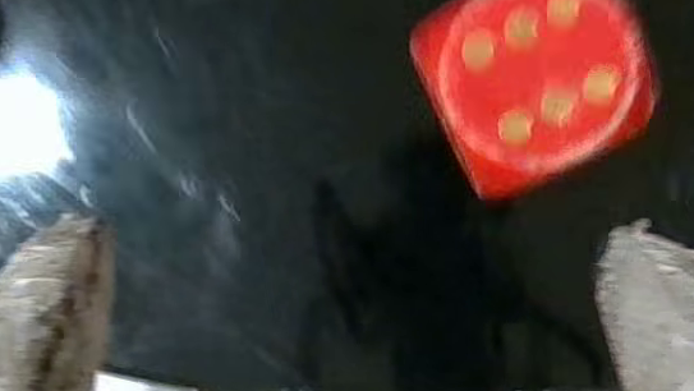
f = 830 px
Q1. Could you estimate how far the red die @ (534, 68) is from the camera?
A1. 21.9 cm

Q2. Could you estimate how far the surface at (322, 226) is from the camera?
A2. 27.0 cm

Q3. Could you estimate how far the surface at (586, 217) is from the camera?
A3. 26.1 cm

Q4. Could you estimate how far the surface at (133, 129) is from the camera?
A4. 27.7 cm

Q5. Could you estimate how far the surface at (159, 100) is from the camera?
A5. 27.6 cm

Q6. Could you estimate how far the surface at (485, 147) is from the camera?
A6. 21.9 cm

